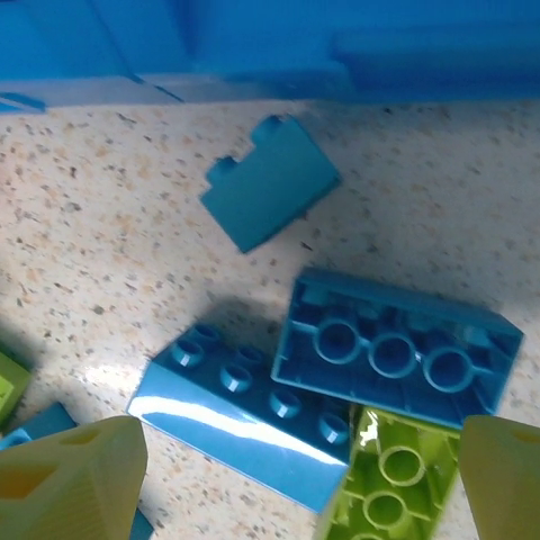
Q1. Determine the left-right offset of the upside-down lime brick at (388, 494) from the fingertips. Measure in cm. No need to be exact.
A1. right by 3 cm

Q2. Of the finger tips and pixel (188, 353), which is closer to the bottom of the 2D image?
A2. the finger tips

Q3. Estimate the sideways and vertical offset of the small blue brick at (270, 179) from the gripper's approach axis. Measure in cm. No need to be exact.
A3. left by 1 cm, up by 4 cm

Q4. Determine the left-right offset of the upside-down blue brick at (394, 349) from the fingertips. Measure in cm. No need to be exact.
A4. right by 3 cm

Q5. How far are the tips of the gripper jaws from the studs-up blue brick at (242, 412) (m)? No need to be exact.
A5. roughly 0.03 m

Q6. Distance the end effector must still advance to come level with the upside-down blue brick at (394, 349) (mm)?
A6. roughly 38 mm

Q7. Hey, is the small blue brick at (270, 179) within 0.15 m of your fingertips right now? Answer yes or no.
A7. yes

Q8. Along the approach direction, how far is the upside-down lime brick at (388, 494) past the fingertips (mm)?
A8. roughly 21 mm

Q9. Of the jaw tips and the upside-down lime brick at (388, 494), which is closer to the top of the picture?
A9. the jaw tips

